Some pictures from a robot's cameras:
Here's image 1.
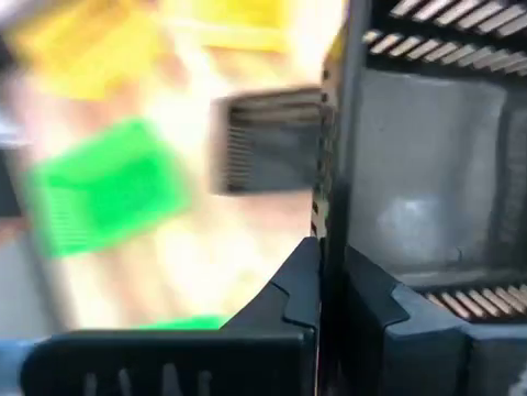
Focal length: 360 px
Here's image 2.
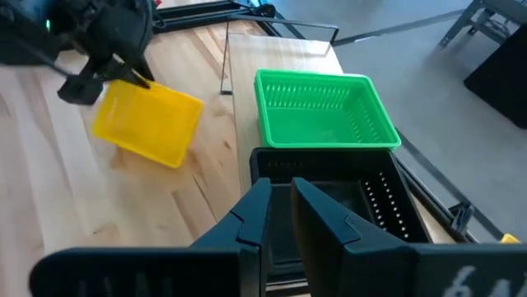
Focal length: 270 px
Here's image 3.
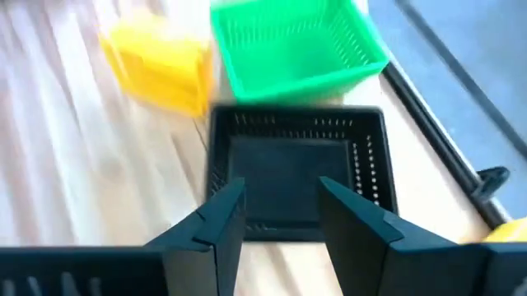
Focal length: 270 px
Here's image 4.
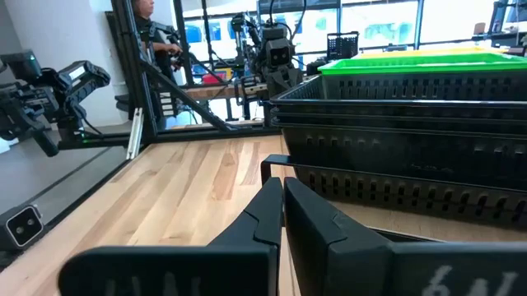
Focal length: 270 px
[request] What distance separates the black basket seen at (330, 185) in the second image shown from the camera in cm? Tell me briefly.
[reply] Maybe 32.0 cm.
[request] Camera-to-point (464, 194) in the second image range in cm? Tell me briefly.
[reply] Roughly 175.7 cm from the viewpoint.
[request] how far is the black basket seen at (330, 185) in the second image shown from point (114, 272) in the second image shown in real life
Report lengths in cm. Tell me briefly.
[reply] Looks like 30.4 cm.
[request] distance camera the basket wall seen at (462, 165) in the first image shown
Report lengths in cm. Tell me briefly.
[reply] It's about 19.2 cm away.
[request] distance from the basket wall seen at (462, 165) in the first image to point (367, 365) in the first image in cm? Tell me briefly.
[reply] 16.3 cm or so.
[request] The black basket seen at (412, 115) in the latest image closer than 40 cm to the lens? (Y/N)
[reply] Y
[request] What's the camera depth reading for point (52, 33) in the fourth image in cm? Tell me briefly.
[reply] Roughly 323.7 cm from the viewpoint.
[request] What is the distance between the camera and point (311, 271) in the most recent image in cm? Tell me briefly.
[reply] Maybe 7.4 cm.
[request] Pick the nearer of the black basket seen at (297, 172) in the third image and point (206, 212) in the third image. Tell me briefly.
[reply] Point (206, 212) in the third image sits closer.
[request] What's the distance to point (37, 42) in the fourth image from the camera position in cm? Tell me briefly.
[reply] 323.9 cm.
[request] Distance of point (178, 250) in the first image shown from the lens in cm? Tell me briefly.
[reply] About 43.0 cm from the camera.
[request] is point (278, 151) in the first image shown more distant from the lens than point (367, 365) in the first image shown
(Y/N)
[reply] Y
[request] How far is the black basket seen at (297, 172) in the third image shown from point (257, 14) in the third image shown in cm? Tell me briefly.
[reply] Roughly 17.3 cm in a straight line.
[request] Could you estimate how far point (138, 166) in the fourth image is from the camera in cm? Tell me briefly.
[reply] Roughly 63.2 cm.
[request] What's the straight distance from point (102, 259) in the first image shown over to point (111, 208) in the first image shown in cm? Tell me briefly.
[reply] It comes to 6.2 cm.
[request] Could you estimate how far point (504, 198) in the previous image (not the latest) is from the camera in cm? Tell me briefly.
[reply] It's roughly 139.8 cm from the lens.
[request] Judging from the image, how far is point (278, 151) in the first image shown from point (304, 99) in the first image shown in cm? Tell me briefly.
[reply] Around 6.7 cm, point to point.
